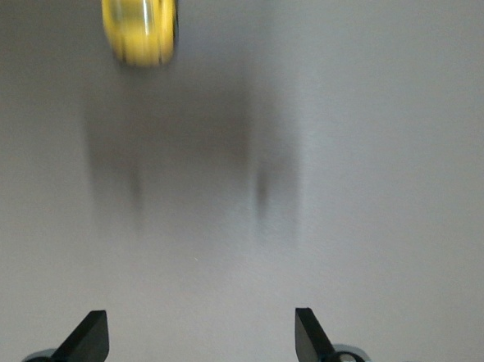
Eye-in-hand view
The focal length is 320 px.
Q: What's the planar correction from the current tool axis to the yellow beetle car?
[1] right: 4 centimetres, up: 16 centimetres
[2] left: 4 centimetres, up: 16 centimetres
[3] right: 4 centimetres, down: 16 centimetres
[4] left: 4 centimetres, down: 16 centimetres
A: 2
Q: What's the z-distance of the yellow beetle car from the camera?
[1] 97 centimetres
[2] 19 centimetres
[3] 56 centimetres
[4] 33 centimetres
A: 2
